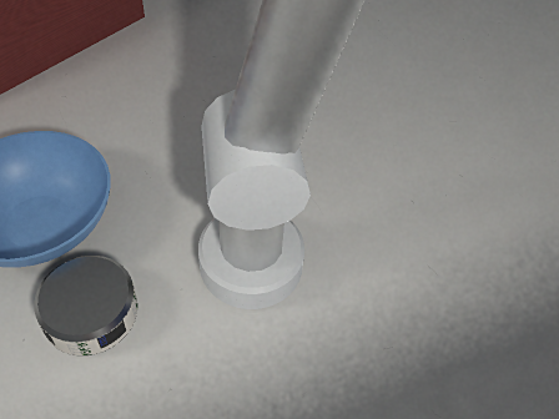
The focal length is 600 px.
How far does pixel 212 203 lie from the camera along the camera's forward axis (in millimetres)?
433

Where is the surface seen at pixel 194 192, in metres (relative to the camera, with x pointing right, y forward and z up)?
(-0.092, 0.633, 0.018)

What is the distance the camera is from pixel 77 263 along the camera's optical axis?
0.531 m

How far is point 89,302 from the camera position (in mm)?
508

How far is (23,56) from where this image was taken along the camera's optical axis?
0.707m

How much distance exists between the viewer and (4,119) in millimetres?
688

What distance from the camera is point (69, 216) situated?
0.600m

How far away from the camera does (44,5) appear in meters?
0.690

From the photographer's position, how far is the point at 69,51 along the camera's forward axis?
75.7cm

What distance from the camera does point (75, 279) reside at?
1.707 ft
